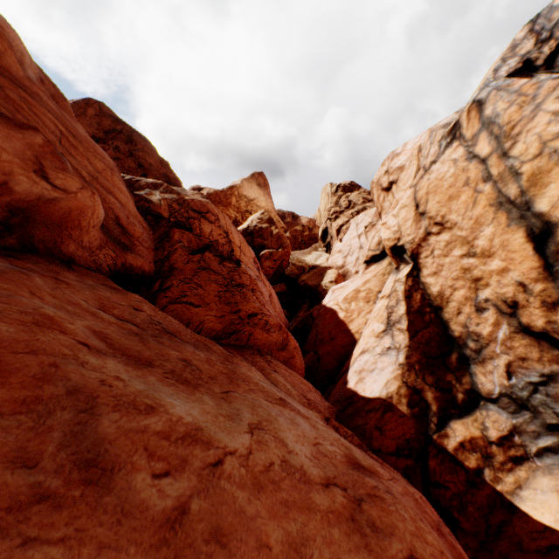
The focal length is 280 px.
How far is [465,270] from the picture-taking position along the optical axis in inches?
512

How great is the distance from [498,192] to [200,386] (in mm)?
13213

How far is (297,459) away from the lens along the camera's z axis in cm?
531

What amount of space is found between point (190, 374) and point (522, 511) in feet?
41.1

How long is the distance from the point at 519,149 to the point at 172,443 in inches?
573

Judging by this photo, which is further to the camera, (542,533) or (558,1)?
(558,1)

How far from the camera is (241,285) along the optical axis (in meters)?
17.7

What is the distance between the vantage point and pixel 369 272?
2192cm

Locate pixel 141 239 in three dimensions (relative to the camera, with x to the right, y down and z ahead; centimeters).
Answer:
(-735, -212, 1494)

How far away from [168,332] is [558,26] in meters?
18.8

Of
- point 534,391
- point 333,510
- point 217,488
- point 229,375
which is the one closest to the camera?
point 217,488

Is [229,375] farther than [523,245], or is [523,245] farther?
[523,245]

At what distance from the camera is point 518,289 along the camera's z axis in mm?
11039

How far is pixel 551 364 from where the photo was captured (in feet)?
34.3

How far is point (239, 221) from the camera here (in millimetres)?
56375

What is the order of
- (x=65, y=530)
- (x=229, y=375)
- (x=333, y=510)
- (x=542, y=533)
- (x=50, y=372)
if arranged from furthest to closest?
(x=542, y=533) > (x=229, y=375) > (x=333, y=510) > (x=50, y=372) > (x=65, y=530)

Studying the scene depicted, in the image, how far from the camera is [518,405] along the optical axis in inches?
459

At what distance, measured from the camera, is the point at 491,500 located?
10.2 meters

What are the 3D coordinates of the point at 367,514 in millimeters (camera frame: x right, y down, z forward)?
(1633, 4362, 5199)

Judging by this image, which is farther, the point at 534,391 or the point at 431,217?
the point at 431,217

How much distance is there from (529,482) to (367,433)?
5.91 meters

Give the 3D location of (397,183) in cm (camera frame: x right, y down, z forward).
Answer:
(774, -626, 1828)

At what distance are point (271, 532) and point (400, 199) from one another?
18.3 meters
